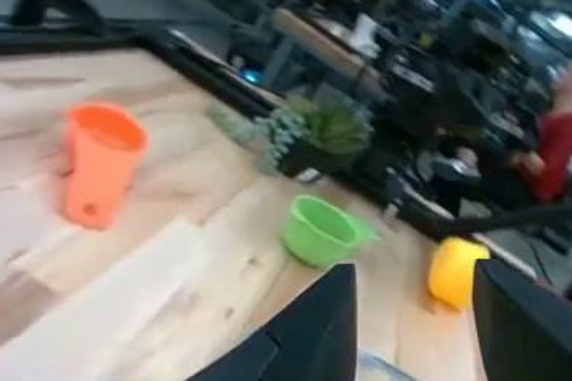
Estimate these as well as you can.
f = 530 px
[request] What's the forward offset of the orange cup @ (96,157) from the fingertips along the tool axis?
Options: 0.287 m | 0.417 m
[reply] 0.287 m
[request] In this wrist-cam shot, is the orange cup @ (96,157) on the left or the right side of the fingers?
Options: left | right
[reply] left
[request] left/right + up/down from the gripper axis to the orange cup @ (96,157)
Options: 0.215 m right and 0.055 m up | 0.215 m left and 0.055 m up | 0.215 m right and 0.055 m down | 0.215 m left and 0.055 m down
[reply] 0.215 m left and 0.055 m down
